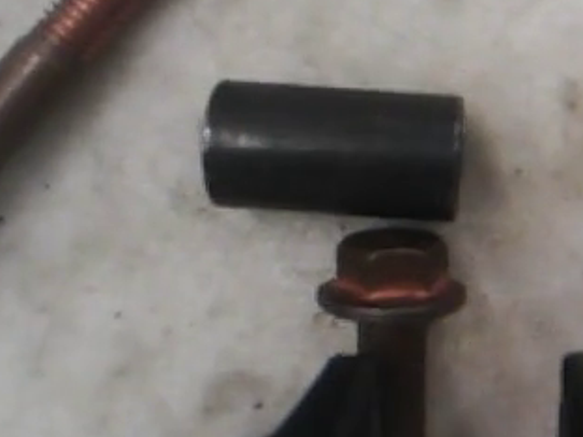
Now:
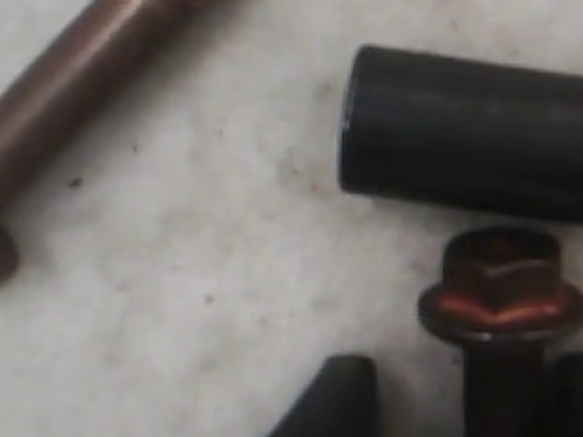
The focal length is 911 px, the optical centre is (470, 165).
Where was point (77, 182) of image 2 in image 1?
[0, 219]
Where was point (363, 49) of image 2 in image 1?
[220, 83]
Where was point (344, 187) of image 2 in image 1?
[215, 202]
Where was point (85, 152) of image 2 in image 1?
[5, 193]
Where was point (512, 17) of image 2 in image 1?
[359, 51]
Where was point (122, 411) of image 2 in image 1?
[48, 420]
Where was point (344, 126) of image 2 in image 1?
[204, 148]
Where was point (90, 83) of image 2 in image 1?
out of view
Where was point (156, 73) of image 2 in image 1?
[61, 122]
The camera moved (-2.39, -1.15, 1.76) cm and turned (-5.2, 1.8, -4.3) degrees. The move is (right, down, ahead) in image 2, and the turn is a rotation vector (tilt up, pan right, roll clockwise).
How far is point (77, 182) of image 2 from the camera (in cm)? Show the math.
In image 1: (0, 219)
Lens distortion: small
With the camera's turn undone = (0, 219) rotated by (5.2, -1.8, 4.3) degrees = (-37, 99)
Shift in x = -37 - 77 = -114 px
Pixels from centre = -37 - 470 = -507 px
Depth = (focal length * move right - pixels from centre * move ahead) / shift = (911 * (-2.39) - (-507) * 1.76) / (-114) = (-2177.29 - (-892.32)) / (-114) = -1284.97 / (-114) = 11.3 cm
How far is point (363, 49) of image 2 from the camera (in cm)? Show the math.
In image 1: (220, 83)
Lens distortion: small
With the camera's turn undone = (220, 83) rotated by (5.2, -1.8, 4.3) degrees = (196, -22)
Shift in x = 196 - 363 = -167 px
Pixels from centre = 196 - 470 = -274 px
Depth = (focal length * move right - pixels from centre * move ahead) / shift = (911 * (-2.39) - (-274) * 1.76) / (-167) = (-2177.29 - (-482.24)) / (-167) = -1695.05 / (-167) = 10.2 cm
